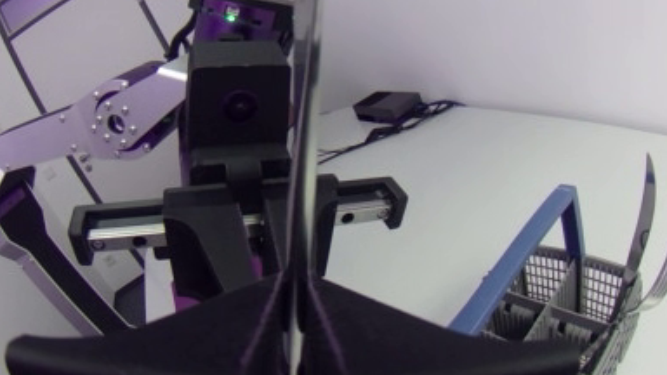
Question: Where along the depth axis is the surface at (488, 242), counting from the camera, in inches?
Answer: 22.8 inches from the camera.

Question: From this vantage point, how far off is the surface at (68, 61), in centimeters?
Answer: Depth: 222.7 centimeters.

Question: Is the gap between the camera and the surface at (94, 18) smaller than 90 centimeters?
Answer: no

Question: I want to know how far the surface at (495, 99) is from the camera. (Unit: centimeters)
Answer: Maybe 96.0 centimeters.

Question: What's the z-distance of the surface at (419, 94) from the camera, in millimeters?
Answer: The surface at (419, 94) sits about 1169 millimeters away.

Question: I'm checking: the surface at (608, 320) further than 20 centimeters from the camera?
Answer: yes

